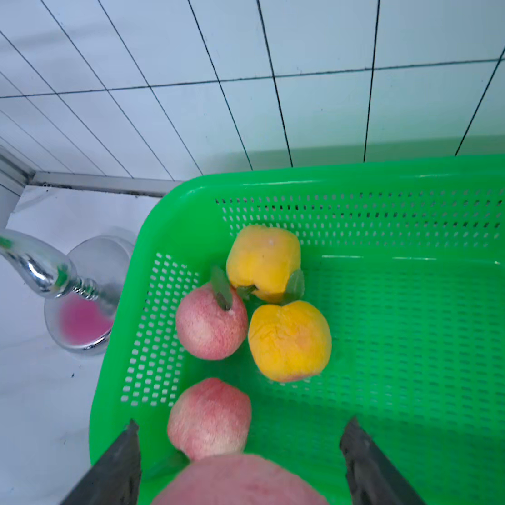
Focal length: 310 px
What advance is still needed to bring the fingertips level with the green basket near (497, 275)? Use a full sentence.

The fingertips would draw even with the green basket near (497, 275) after a forward move of 18.5 cm.

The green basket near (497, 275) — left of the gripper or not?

no

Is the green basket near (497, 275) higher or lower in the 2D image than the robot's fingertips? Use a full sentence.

In the 2D image, the green basket near (497, 275) appears higher than the robot's fingertips.

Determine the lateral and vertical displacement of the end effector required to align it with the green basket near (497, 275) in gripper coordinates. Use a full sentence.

To center the green basket near (497, 275) on the tool axis, the gripper moves 22.9 cm to the right and 3.8 cm down.

